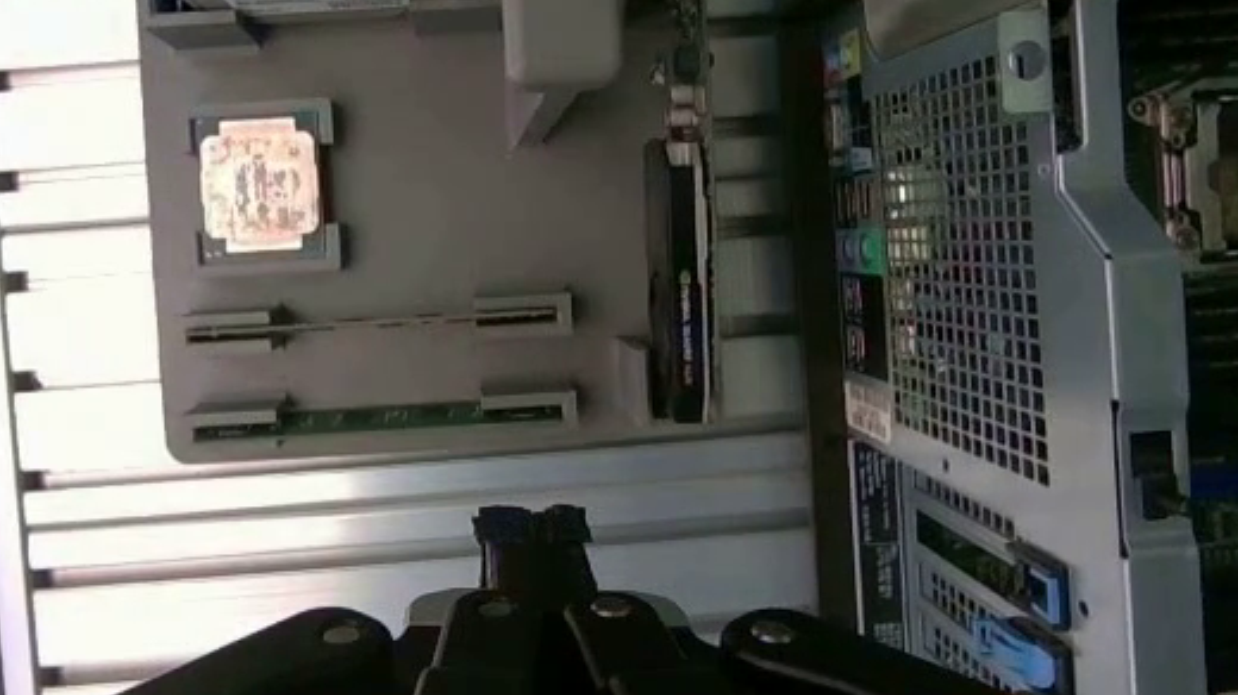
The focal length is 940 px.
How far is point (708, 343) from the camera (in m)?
0.294
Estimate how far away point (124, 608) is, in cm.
37.5
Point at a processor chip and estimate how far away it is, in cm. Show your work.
Location: (260, 182)
Edges: (257, 120), (263, 251)
Span in the image = √((263 - 257)² + (251 - 120)²) = 131 px
Real span ≈ 4.9 cm
Depth = focal length · real span / span in the image = 940 · 4.9 / 131 = 35.2 cm
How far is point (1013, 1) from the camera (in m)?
0.227
